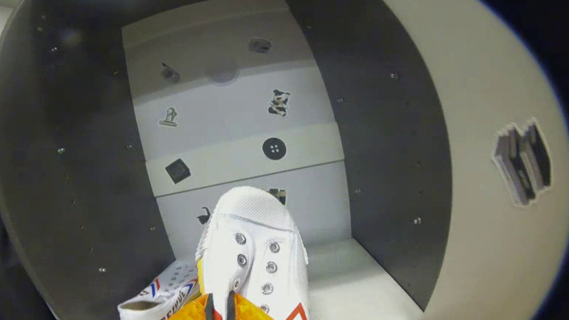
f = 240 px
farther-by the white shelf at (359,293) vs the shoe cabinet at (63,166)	3 inches
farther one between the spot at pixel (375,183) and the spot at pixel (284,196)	the spot at pixel (284,196)
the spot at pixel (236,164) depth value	15 inches
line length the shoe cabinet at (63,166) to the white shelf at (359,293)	15 inches
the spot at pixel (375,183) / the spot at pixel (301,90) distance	8 inches
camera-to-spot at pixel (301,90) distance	16 inches
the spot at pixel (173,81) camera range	15 inches
